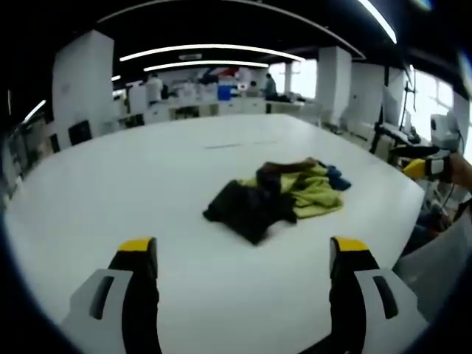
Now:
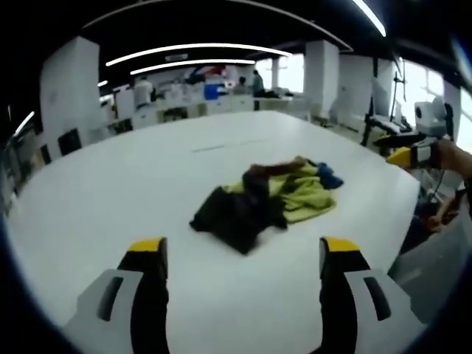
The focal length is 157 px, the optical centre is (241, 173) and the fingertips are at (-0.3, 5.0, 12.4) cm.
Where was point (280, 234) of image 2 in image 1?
[290, 228]
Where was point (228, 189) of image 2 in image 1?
[243, 183]
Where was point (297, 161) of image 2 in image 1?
[308, 162]
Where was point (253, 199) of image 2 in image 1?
[266, 193]
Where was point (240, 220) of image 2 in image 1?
[253, 212]
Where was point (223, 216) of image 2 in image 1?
[237, 207]
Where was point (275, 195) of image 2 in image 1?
[286, 191]
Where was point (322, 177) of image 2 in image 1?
[331, 178]
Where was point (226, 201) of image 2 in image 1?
[239, 194]
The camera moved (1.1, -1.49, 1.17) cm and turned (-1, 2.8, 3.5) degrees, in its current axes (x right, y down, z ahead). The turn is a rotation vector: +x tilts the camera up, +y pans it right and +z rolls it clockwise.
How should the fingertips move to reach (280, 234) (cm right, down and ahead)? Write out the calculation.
In image 1: (290, 228)
Lens distortion: small
Without the rotation = (290, 228) rotated by (1, -2.8, -3.5) degrees = (285, 221)
Disparity in y = 221 - 234 = -13 px
Pixels from centre = 221 - 173 = 48 px
Depth = (focal length × move down - pixels from centre × move ahead) / disparity = (157 × (-1.49) - 48 × 1.17) / (-13) = (-233.93 - 56.16) / (-13) = -290.09 / (-13) = 22.3 cm
Right of the camera ≈ 6.0 cm
Down from the camera ≈ 9.3 cm
From the fingertips = (right, down, depth) - fingertips = (6.0, 9.3, 22.3) - (-0.3, 5.0, 12.4) = (6.3, 4.3, 9.9) cm
Is that point where the fingertips would close? no
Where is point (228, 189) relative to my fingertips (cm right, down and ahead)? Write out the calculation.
In image 1: (243, 183)
Lens distortion: small
Without the rotation = (243, 183) rotated by (1, -2.8, -3.5) degrees = (236, 180)
Disparity in y = 180 - 189 = -9 px, too small to triangulate
Estimated depth ≈ 26.9 cm
Right of the camera ≈ -2.2 cm
Down from the camera ≈ 2.9 cm
From the fingertips = (right, down, depth) - fingertips = (-2.2, 2.9, 26.9) - (-0.3, 5.0, 12.4) = (-1.9, -2.1, 14.5) cm
Is that point where the fingertips would close? no
